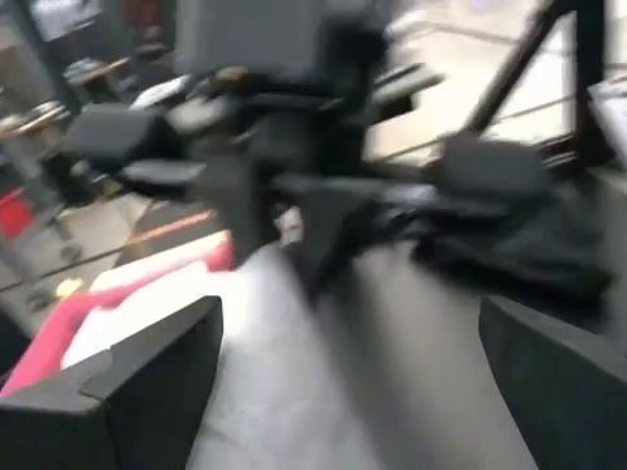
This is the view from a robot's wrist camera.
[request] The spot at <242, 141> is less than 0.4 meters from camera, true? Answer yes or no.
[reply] yes
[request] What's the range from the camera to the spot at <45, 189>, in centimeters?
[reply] About 305.1 centimeters.
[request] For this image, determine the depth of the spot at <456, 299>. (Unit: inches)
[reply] It's about 16.7 inches away.
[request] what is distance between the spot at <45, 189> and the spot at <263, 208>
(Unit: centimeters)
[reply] Straight line: 348.3 centimeters.
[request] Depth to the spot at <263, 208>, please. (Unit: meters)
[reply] Depth: 0.167 meters.
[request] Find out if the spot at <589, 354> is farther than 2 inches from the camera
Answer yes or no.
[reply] yes
